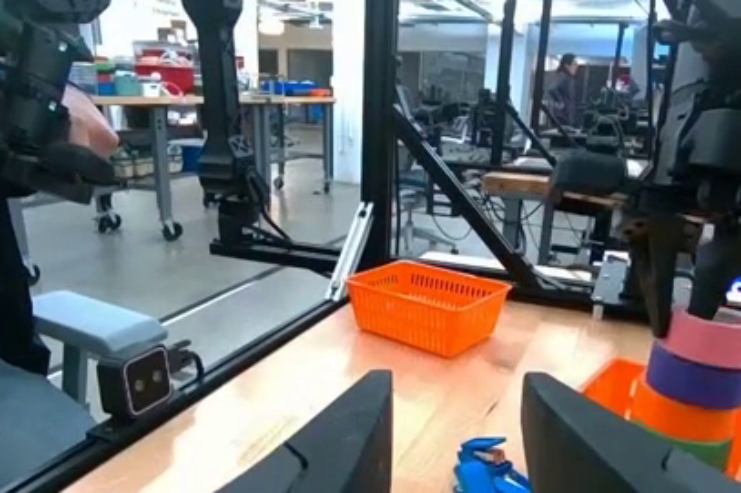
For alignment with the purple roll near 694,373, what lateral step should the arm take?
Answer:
Right 15.2 cm
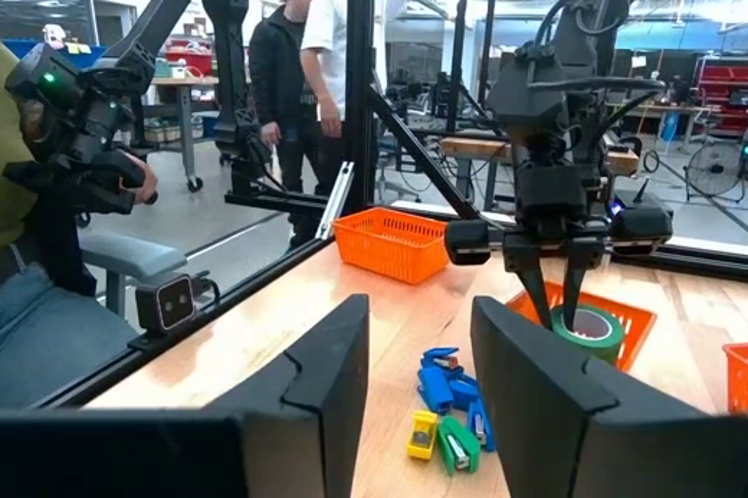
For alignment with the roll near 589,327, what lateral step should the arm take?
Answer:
Right 16.5 cm
